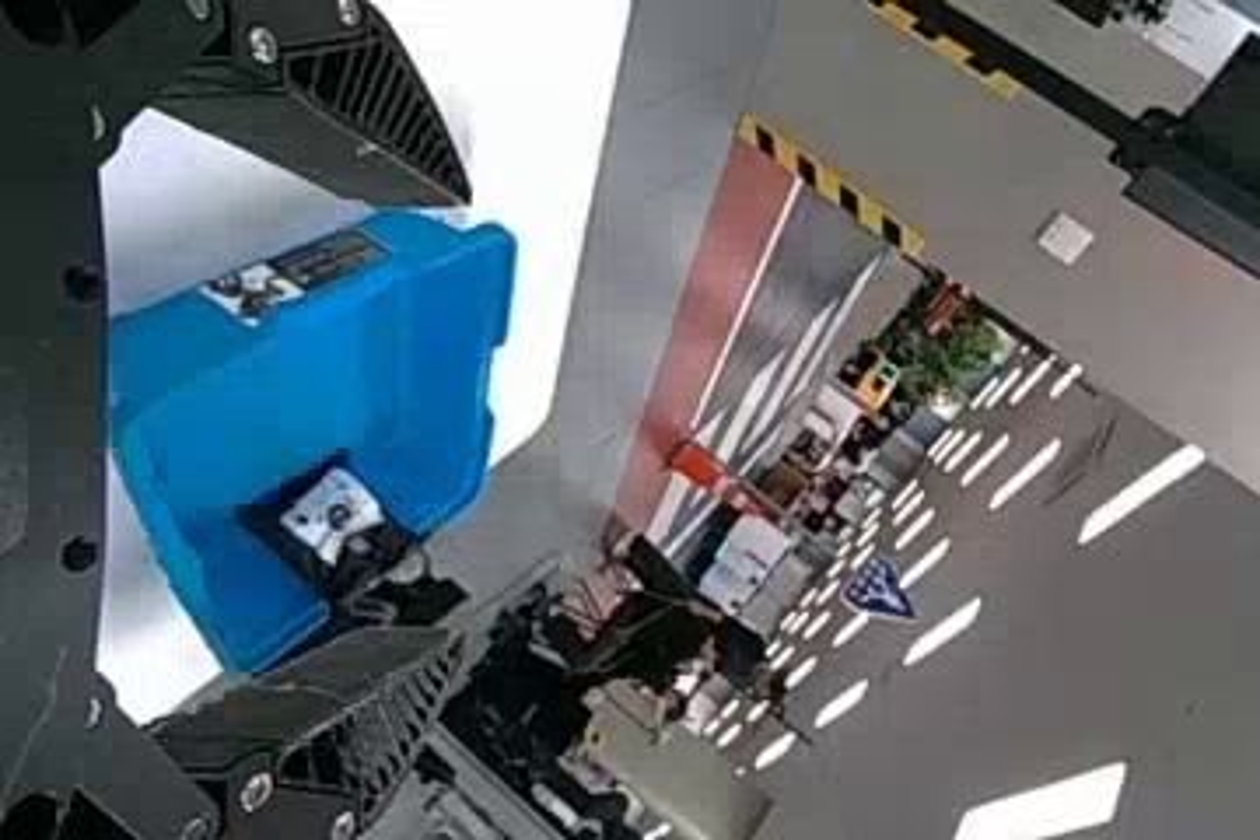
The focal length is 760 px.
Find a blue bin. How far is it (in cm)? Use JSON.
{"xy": [348, 376], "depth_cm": 55.0}
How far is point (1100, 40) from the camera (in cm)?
236.3
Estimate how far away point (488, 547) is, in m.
3.51
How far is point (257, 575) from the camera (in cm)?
55.4
